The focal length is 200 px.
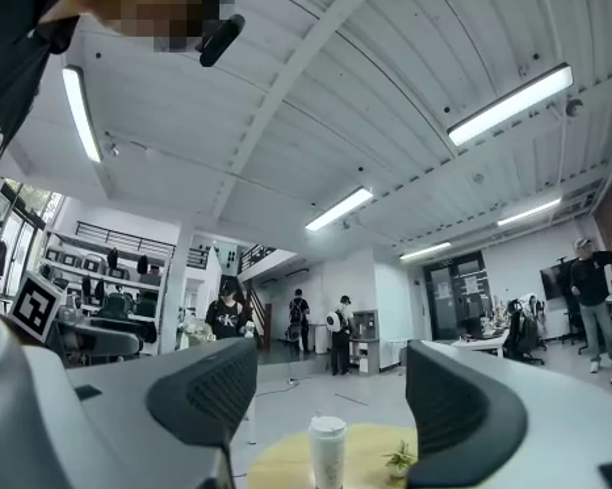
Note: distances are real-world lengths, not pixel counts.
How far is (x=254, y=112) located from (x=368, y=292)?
12.913 feet

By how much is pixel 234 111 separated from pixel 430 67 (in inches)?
70.24

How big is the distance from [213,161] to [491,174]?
3826 millimetres

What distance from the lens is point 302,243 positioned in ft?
15.032

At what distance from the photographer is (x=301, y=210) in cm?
342.7

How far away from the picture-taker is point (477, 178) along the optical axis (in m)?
2.169

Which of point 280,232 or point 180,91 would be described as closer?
point 180,91

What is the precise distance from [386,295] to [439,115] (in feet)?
12.153

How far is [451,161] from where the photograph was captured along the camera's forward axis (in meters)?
1.985

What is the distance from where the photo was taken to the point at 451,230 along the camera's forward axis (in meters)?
3.594

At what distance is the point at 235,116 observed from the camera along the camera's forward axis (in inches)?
68.19

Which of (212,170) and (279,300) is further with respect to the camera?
(279,300)

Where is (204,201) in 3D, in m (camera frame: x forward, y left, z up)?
(3.209, 1.744, 0.719)

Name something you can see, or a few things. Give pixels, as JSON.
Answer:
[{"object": "bottle", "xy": [327, 452]}]

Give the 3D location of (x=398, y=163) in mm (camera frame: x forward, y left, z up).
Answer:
(2193, -1133, 1010)

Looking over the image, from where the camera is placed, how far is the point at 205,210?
3.487m

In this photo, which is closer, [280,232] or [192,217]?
[192,217]

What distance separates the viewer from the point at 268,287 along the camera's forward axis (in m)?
7.142
